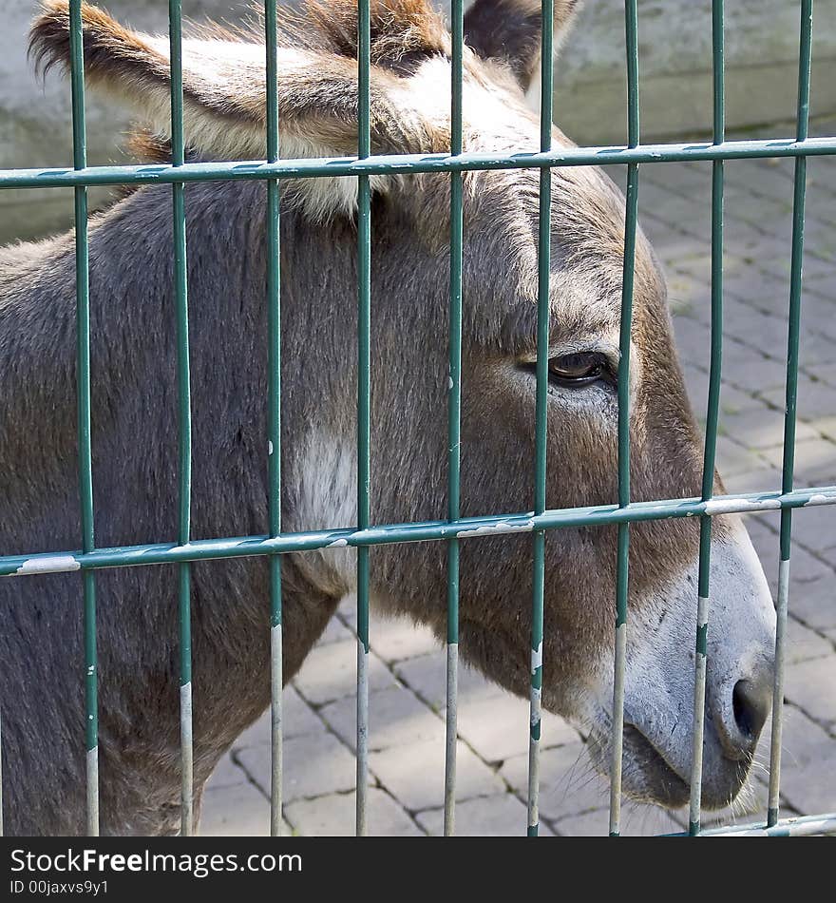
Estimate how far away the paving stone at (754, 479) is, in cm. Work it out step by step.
Edges: (722, 481), (780, 478)
Physical size ≈ 23.8 cm
Size in pixels = √((780 − 722)² + (481 − 478)²) = 58 px
Focal length ≈ 1290 px
Depth = focal length × physical size ÷ size in pixels = 1290 × 23.8 ÷ 58 = 529.3 cm
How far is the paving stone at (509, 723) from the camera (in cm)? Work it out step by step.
Edges: (459, 734), (576, 731)
Physical size ≈ 37.5 cm
Size in pixels = √((576 − 459)² + (734 − 731)²) = 117 px
Depth = focal length × physical size ÷ size in pixels = 1290 × 37.5 ÷ 117 = 413.5 cm
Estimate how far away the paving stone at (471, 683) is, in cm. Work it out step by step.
Edges: (395, 666), (505, 696)
Physical size ≈ 38.7 cm
Size in pixels = √((505 − 395)² + (696 − 666)²) = 114 px
Depth = focal length × physical size ÷ size in pixels = 1290 × 38.7 ÷ 114 = 437.9 cm
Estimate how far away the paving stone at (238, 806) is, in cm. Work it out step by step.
Edges: (201, 809), (269, 809)
Physical size ≈ 20.0 cm
Size in pixels = 269 − 201 = 68 px
Depth = focal length × physical size ÷ size in pixels = 1290 × 20.0 ÷ 68 = 379.4 cm
